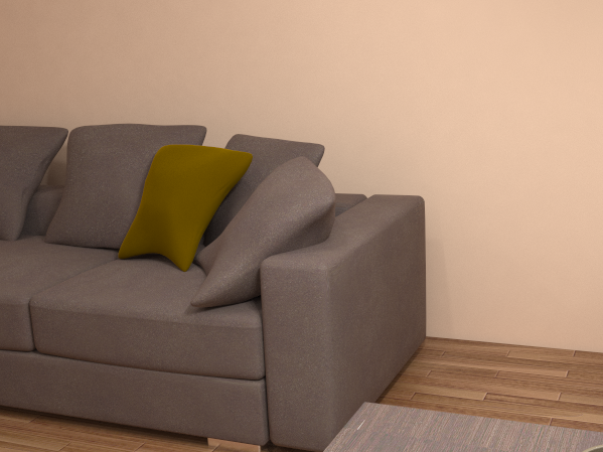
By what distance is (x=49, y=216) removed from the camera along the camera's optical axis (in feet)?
15.2

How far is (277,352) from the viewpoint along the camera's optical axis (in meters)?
3.11

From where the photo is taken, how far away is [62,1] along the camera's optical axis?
191 inches

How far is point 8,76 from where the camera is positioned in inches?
201

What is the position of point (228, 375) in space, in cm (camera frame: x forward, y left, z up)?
(322, 27, -54)

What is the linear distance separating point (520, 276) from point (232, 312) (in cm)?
163

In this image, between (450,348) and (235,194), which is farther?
(450,348)

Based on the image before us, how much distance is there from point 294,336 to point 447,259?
4.80 feet

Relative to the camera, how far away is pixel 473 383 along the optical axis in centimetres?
385

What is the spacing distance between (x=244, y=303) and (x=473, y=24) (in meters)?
1.71

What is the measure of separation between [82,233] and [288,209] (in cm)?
149

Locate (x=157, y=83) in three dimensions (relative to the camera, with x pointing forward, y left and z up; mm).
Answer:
(4732, 761, 753)

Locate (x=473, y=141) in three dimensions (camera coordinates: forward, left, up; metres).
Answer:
(4.15, -0.79, 0.39)

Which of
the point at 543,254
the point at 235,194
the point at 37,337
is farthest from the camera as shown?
the point at 543,254

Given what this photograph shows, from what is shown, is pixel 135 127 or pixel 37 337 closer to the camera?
pixel 37 337

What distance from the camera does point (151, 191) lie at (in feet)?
12.6

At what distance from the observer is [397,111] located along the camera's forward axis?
4262 millimetres

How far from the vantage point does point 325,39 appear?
432 cm

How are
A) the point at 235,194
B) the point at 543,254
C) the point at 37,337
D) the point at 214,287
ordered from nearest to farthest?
the point at 214,287 < the point at 37,337 < the point at 235,194 < the point at 543,254

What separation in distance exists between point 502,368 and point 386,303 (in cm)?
77

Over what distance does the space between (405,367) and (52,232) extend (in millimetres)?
1820

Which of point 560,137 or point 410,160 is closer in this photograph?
point 560,137

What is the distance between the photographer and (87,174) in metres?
4.22
